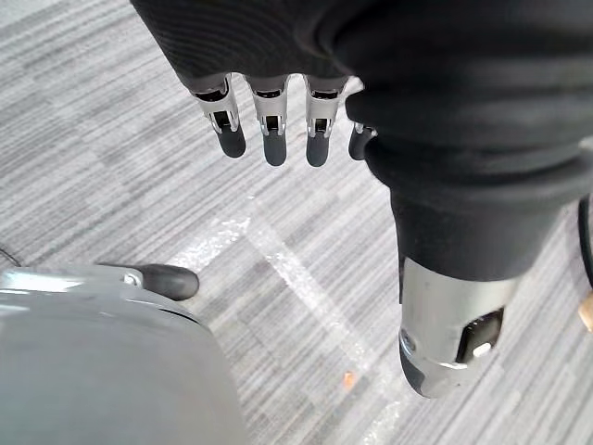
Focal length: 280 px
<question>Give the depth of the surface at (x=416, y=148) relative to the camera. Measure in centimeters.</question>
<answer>About 5.6 cm.</answer>
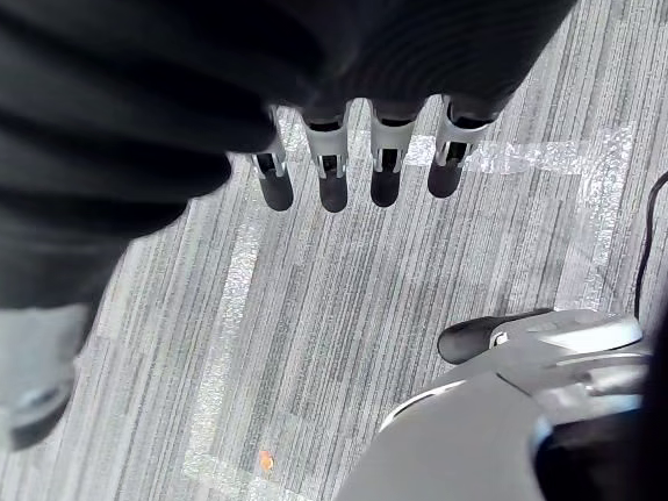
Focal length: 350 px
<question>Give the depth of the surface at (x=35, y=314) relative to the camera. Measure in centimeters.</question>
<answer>About 6.7 cm.</answer>
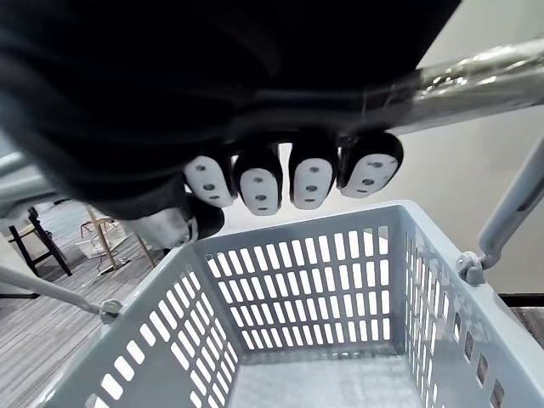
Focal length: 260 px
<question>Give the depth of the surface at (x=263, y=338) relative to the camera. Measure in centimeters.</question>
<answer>About 34.8 cm.</answer>
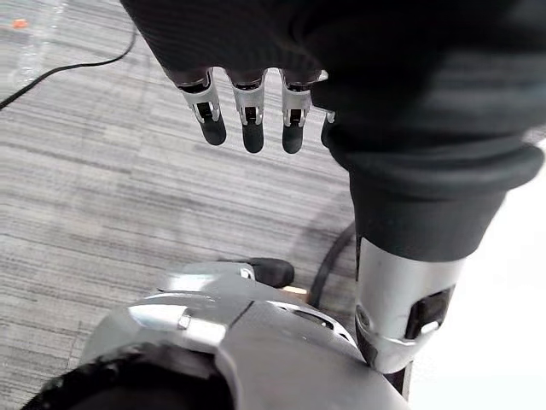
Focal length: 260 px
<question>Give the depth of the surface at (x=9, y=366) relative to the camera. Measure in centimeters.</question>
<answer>About 46.9 cm.</answer>
